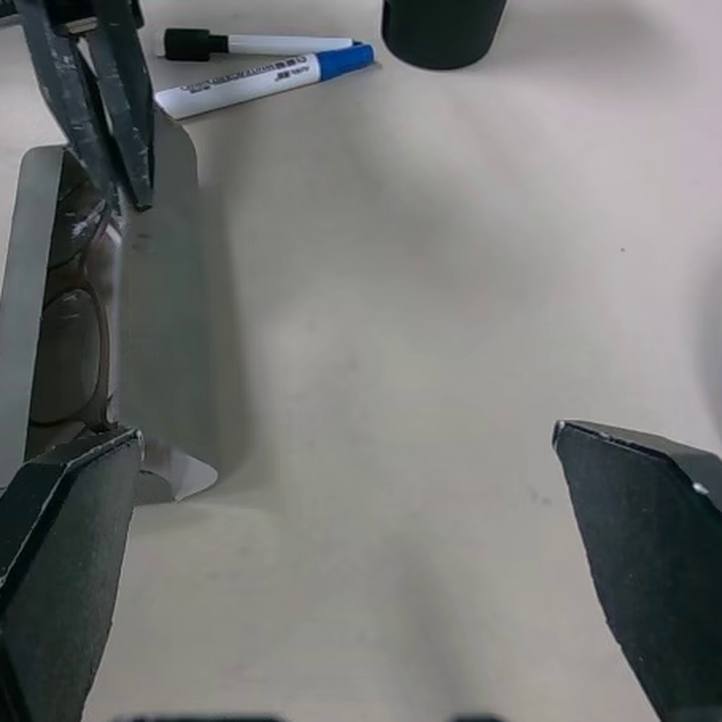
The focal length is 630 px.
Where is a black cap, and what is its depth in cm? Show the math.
Position in the image: (431, 32)
Edge pixels: (382, 34), (493, 34)
Apparent size = 493 − 382 = 111 px
Real size ≈ 5.1 cm
Depth = focal length × real size / apparent size = 630 × 5.1 / 111 = 28.9 cm
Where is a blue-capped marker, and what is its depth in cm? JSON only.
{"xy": [293, 72], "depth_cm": 28.9}
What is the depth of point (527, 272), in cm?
23.7
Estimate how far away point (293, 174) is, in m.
0.271
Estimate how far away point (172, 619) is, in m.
0.176
